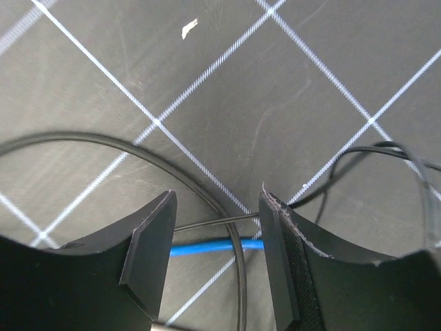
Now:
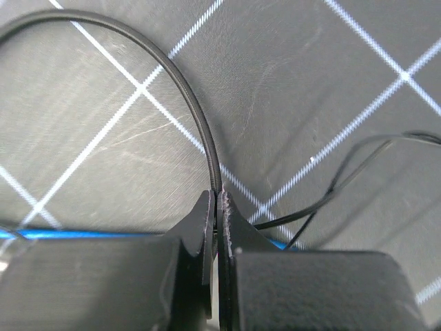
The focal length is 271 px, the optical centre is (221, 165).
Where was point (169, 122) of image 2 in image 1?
[182, 152]
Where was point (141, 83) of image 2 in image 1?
[157, 117]
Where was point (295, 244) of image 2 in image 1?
hidden
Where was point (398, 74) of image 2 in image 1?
[367, 119]
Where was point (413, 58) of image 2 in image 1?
[377, 107]
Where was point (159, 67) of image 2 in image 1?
[174, 103]
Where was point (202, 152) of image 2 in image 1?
[211, 180]
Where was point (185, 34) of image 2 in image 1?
[198, 78]
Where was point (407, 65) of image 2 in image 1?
[373, 112]
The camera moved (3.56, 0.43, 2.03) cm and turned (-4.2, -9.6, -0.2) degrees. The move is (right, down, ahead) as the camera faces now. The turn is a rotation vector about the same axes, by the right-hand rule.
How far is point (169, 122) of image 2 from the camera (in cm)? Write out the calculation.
Same point in image 1: (182, 152)
Lens distortion: small
Corrected for the turn = (182, 152) rotated by (4.2, 9.6, 0.2) degrees = (228, 132)
Parallax in x = 228 - 169 = 59 px
Pixels from centre = 228 - 221 = 7 px
Depth = (focal length · move right - pixels from centre · move ahead) / parallax = (271 · 3.56 - 7 · 2.03) / 59 = (964.76 - 14.21) / 59 = 950.55 / 59 = 16.1 cm
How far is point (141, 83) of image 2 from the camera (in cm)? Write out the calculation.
Same point in image 1: (157, 117)
Lens distortion: small
Corrected for the turn = (157, 117) rotated by (4.2, 9.6, 0.2) degrees = (203, 97)
Parallax in x = 203 - 141 = 62 px
Pixels from centre = 203 - 221 = -18 px
Depth = (focal length · move right - pixels from centre · move ahead) / parallax = (271 · 3.56 - (-18) · 2.03) / 62 = (964.76 - (-36.54)) / 62 = 1001.3 / 62 = 16.1 cm
